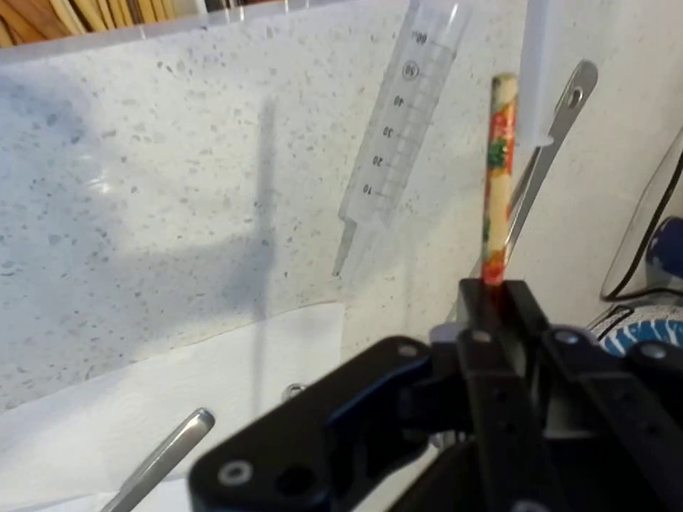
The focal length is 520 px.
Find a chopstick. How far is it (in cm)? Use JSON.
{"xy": [498, 170], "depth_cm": 15.5}
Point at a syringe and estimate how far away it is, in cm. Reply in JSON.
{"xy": [393, 128], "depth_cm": 29.3}
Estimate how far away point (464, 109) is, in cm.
35.6
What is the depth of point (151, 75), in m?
0.221
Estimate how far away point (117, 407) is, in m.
0.276
